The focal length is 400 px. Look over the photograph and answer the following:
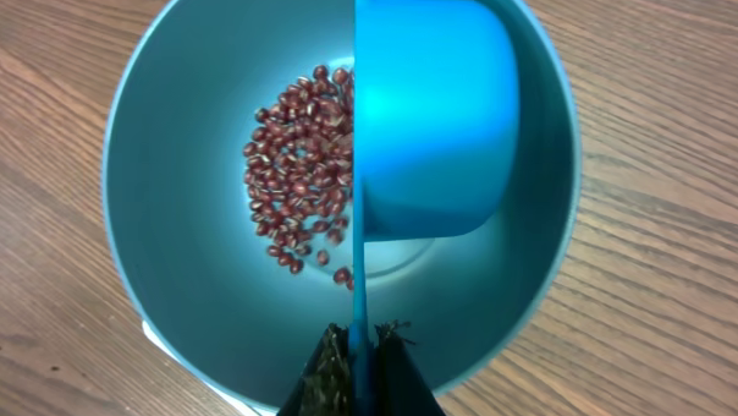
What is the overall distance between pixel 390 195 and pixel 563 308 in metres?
0.15

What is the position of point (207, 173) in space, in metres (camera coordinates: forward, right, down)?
(0.191, -0.078, -0.017)

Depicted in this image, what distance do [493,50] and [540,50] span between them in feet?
0.06

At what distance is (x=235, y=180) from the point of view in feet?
0.66

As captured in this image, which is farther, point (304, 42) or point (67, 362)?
point (67, 362)

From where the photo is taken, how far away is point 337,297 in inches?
7.51

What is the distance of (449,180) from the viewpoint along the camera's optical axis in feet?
0.37

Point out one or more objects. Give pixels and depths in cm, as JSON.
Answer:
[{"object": "blue scoop", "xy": [431, 121], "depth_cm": 10.8}, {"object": "blue bowl", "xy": [146, 132], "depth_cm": 16.0}]

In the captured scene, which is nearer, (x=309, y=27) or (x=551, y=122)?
(x=551, y=122)

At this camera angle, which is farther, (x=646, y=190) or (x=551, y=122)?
(x=646, y=190)

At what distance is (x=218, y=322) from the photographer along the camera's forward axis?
16.0 centimetres

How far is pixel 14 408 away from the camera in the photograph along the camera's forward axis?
277 mm

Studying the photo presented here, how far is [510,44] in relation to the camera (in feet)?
0.38

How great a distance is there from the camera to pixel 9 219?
0.28 meters

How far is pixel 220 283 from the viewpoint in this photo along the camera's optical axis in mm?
178

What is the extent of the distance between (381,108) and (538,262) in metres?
0.07

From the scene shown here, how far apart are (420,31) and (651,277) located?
0.18 metres

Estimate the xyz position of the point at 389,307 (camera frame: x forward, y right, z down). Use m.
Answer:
(0.182, 0.009, 0.046)
